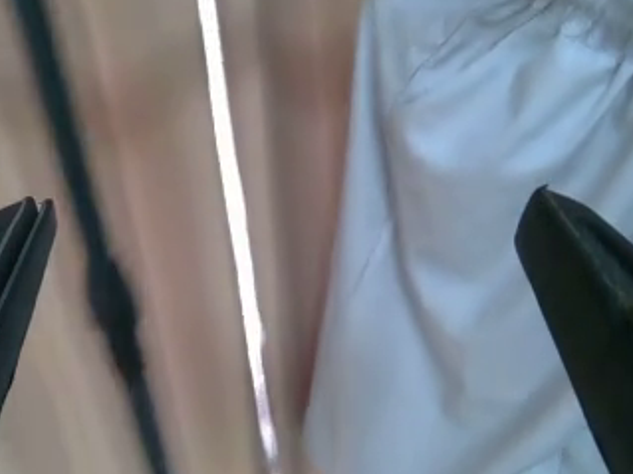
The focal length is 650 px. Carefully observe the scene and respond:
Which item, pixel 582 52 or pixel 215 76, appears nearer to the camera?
pixel 582 52

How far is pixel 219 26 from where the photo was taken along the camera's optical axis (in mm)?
573

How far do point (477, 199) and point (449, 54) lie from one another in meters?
0.10

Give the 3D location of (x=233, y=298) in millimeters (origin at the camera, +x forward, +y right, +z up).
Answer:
(800, -106, -76)

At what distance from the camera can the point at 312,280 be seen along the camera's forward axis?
32.45 inches

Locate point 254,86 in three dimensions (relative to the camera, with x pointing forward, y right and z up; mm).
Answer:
(620, -61, 145)

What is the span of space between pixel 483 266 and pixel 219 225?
31.9 cm

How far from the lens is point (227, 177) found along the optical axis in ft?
2.23

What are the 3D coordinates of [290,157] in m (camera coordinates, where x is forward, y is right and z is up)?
(0.705, -0.031, 0.086)

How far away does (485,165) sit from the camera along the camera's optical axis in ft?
1.54

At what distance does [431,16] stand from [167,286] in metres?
0.44

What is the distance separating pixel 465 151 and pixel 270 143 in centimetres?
25.2

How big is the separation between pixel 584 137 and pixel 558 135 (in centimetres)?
1.5

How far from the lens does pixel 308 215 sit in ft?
2.53

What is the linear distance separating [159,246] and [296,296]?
0.659ft

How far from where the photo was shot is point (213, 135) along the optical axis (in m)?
0.65

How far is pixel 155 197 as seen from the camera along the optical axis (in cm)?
68.1

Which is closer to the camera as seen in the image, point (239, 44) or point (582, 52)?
point (582, 52)

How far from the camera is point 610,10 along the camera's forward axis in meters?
0.38

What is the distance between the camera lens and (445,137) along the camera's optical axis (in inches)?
19.11
